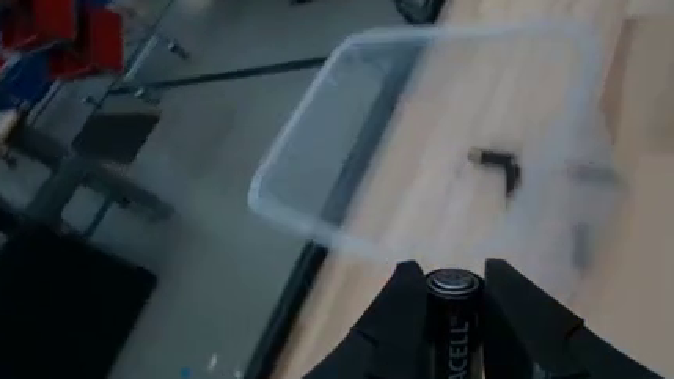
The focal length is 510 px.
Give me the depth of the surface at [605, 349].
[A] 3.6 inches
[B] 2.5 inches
[B] 2.5 inches
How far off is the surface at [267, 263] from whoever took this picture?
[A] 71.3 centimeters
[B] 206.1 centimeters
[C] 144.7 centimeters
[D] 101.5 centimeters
[B] 206.1 centimeters
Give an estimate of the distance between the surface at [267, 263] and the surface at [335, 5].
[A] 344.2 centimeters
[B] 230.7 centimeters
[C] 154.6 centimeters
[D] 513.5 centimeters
[C] 154.6 centimeters
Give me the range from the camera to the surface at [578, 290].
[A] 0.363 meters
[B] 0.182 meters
[A] 0.363 meters
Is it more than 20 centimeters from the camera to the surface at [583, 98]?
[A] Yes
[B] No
[A] Yes
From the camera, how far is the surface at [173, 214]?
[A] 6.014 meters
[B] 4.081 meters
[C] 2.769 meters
[C] 2.769 meters
